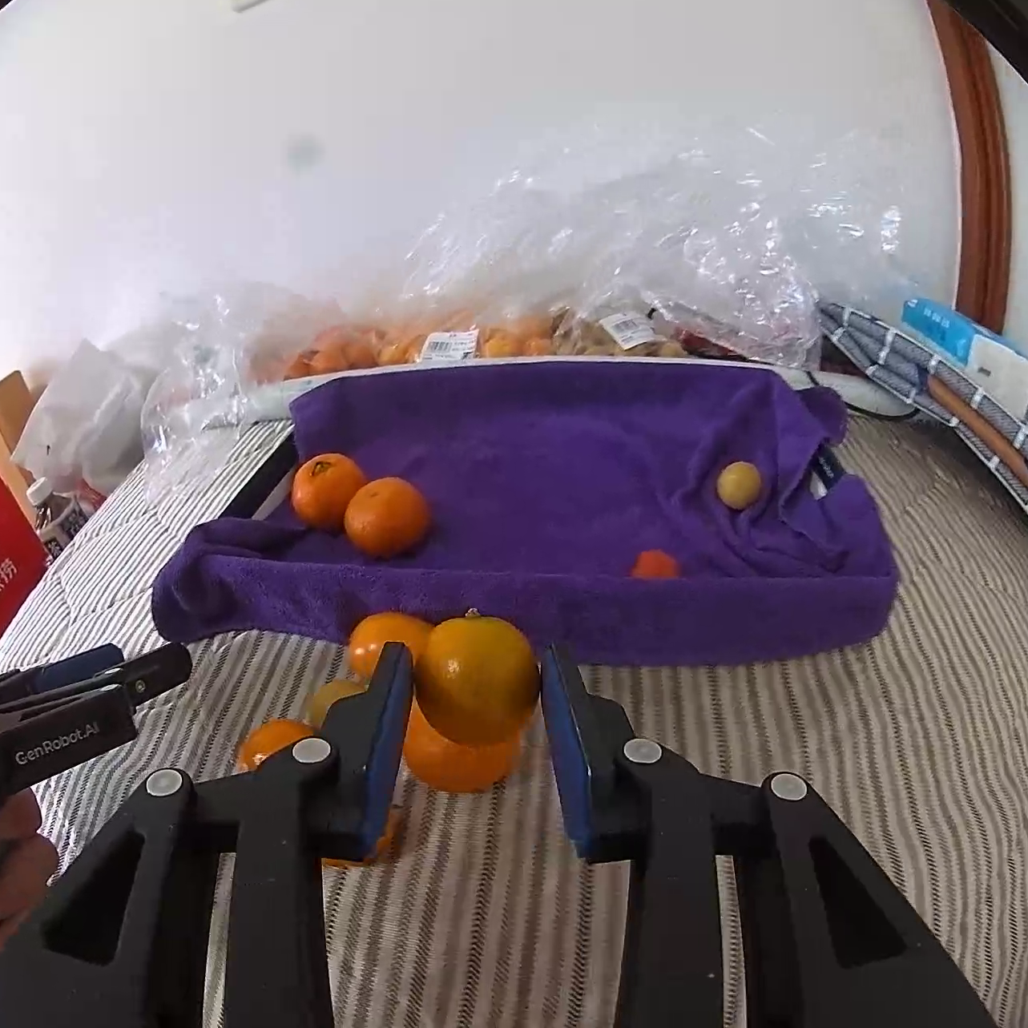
Q1. I'm about to grab the orange located at column 389, row 516. How wide is it (m)? A rough figure will do.
A1. 0.04 m

